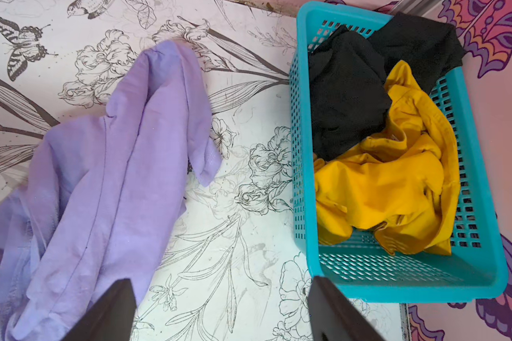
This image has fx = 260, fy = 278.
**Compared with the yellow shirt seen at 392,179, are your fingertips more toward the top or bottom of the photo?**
Bottom.

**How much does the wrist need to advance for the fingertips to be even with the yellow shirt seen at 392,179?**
8 in.

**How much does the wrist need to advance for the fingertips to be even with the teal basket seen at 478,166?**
10 in.

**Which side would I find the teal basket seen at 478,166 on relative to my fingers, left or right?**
Right.

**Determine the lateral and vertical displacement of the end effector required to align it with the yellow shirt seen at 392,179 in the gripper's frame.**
8 in right; 3 in down.

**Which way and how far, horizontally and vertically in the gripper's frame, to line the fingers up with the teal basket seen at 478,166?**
13 in right; 4 in down.

